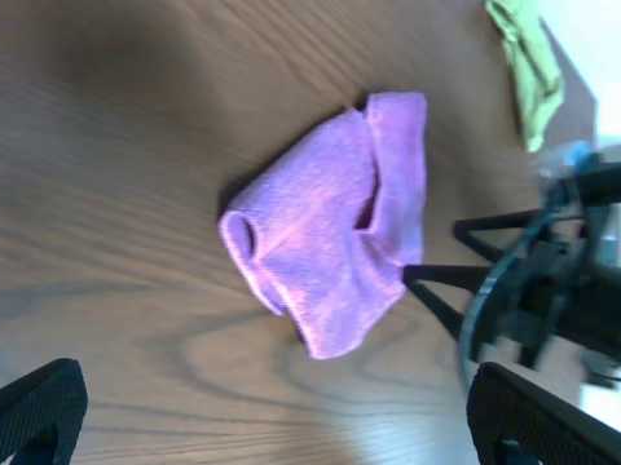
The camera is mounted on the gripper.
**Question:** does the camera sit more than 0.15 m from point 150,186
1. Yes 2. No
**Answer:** 1. Yes

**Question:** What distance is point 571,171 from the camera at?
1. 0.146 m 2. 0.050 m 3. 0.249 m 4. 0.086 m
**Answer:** 3. 0.249 m

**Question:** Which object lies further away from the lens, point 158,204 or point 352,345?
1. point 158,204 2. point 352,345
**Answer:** 2. point 352,345

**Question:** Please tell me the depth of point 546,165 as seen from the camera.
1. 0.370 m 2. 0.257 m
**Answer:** 2. 0.257 m

